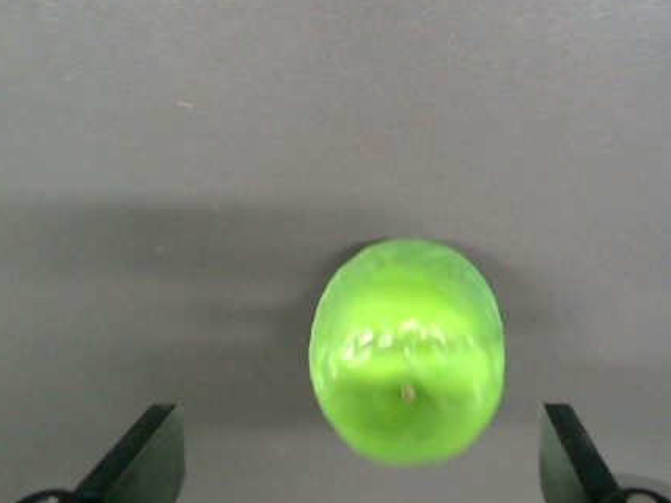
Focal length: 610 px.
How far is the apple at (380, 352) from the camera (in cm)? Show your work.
True size ≈ 6.2 cm
Opposite edges: (308, 352), (505, 352)
Size in the image = 505 − 308 = 197 px
Distance = focal length × true size ÷ size in the image = 610 × 6.2 ÷ 197 = 19.2 cm
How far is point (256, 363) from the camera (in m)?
0.268
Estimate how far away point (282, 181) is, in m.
0.254
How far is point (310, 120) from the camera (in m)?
0.250
